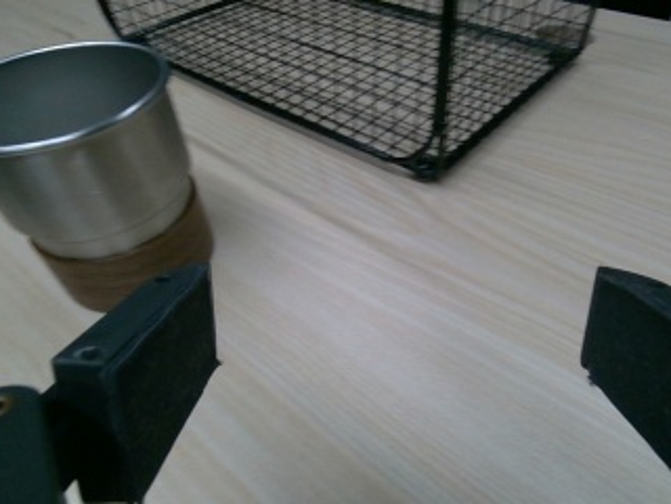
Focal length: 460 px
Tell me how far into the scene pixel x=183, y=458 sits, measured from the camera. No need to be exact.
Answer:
Around 15 centimeters
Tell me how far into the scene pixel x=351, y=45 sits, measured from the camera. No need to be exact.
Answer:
Around 38 centimeters
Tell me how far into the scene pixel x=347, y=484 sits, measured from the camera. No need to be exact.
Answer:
Around 14 centimeters
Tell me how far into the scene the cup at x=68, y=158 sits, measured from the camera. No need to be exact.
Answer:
Around 14 centimeters
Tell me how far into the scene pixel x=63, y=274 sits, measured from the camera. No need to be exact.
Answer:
Around 18 centimeters
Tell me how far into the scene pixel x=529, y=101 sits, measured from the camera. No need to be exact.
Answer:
Around 30 centimeters
